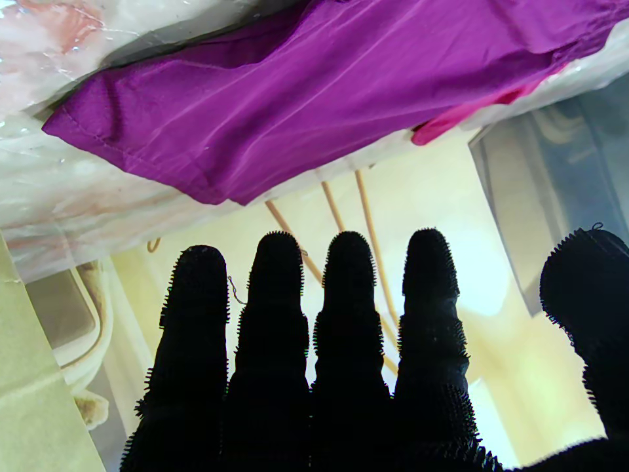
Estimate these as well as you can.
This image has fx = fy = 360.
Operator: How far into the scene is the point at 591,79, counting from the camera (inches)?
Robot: Roughly 24.5in.
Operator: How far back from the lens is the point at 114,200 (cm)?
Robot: Approximately 29.6cm.
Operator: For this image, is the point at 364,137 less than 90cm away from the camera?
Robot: Yep.
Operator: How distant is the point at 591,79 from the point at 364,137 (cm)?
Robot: approx 55.3cm
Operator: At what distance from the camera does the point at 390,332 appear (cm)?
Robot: Roughly 58.7cm from the viewpoint.
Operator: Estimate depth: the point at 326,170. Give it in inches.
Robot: Looks like 19.8in.
